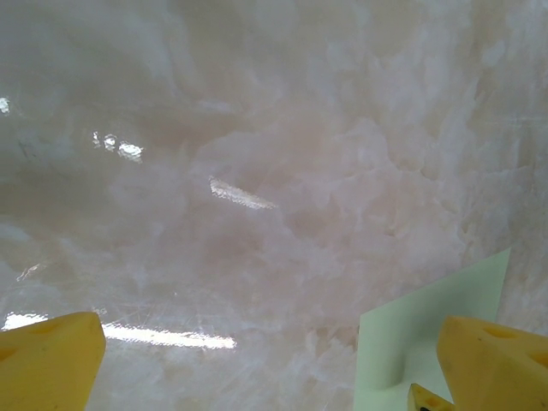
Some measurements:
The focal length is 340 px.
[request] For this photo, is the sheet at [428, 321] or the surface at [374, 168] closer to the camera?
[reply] The surface at [374, 168]
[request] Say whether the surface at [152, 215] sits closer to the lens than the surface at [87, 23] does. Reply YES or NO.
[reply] NO
